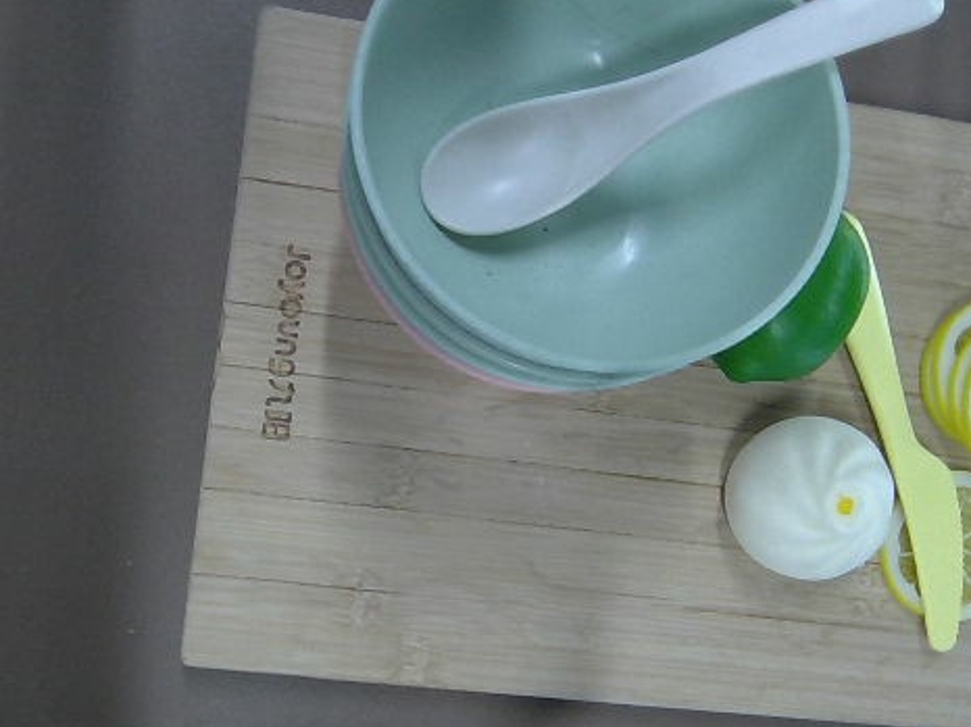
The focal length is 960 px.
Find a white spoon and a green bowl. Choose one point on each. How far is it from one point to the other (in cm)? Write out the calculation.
White spoon: at (649, 98), depth ≈ 27.8 cm
Green bowl: at (649, 232), depth ≈ 30.8 cm
Gap across the image ≈ 3.4 cm
Depth gap = 30.8 - 27.8 = 3.0 cm
Straight-line distance = √(gap across the image² + depth gap²) = √(3.4² + 3.0²) = 4.5 cm
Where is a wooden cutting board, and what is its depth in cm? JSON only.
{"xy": [565, 607], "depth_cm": 36.4}
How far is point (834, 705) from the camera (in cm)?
37.8
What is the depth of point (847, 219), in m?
0.338
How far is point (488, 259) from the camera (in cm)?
30.0
